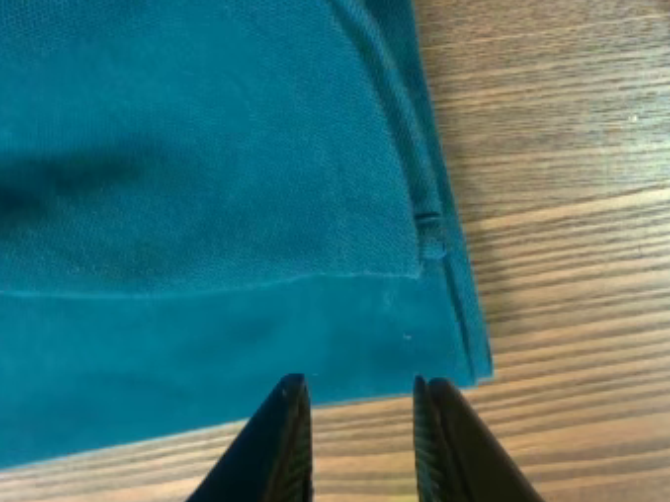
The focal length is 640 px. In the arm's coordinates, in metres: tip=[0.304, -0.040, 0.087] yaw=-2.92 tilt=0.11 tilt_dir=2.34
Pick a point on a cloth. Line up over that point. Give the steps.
Cloth: pixel (103, 218)
Spot straight below the gripper: (361, 151)
Offset right in the image ≈ -0.070 m
Offset up in the image ≈ -0.020 m
Image right, in the arm's axes = (cos(yaw), sin(yaw)) = (cos(-2.92), sin(-2.92)) = (-0.976, -0.220)
Image up, in the arm's axes = (-sin(yaw), cos(yaw)) = (0.220, -0.976)
Move = offset right * image right + offset up * image up = -0.070 * (-0.976, -0.220) + (-0.020) * (0.220, -0.976) = (0.064, 0.035) m
Goal = tip + move = (0.304, -0.040) + (0.064, 0.035) = (0.368, -0.005) m
Length of the move = sqrt(0.064^2 + 0.035^2) = 0.073 m
Lined up already (within 0.02 m)? 0.073 >= 0.02, so no
